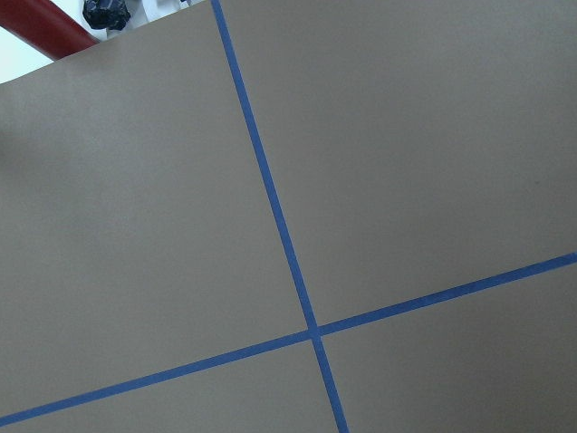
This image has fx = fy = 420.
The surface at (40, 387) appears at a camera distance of 48.2 centimetres.
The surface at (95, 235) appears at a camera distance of 48.9 centimetres.
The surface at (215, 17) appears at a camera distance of 49.1 centimetres.
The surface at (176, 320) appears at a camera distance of 46.4 centimetres.
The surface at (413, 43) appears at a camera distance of 45.2 centimetres.
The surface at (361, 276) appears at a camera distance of 43.8 centimetres.
